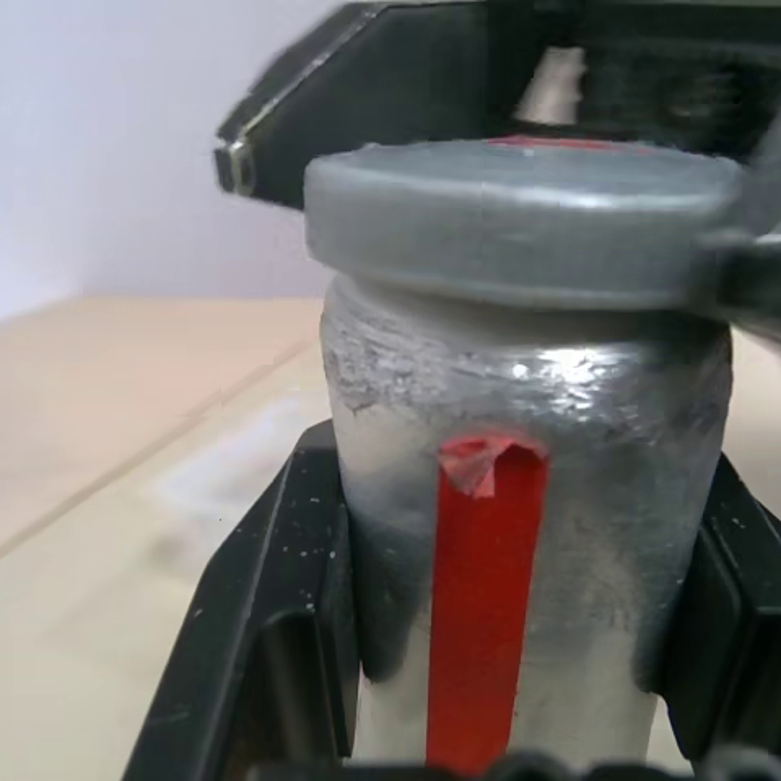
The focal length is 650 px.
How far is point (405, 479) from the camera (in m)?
0.061
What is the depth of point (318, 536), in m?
0.065
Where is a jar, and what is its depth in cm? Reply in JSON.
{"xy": [529, 490], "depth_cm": 5.6}
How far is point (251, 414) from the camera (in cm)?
39.7
